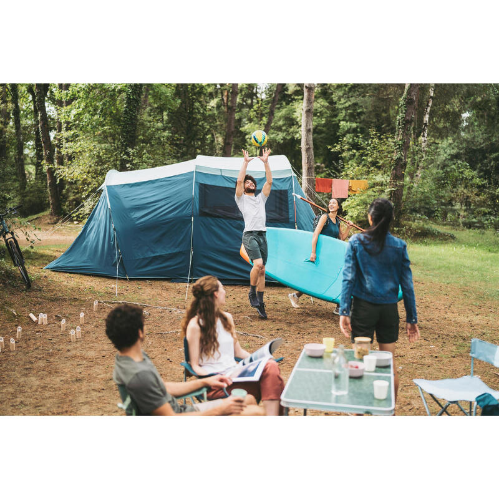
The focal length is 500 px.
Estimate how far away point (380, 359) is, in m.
2.12
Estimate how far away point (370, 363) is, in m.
2.05
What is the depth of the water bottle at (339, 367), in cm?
189.1
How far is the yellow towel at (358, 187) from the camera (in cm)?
955.1
